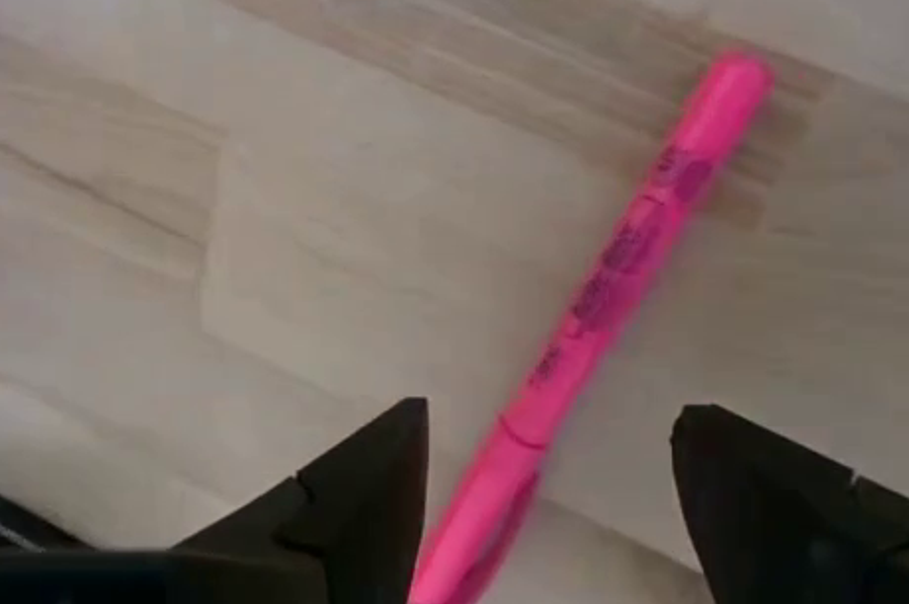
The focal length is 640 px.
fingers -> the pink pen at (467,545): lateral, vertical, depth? Left by 1.5 cm; down by 4.1 cm; forward by 1.7 cm.
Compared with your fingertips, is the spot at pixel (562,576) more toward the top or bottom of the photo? Bottom.
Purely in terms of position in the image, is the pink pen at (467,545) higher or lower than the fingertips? Lower.
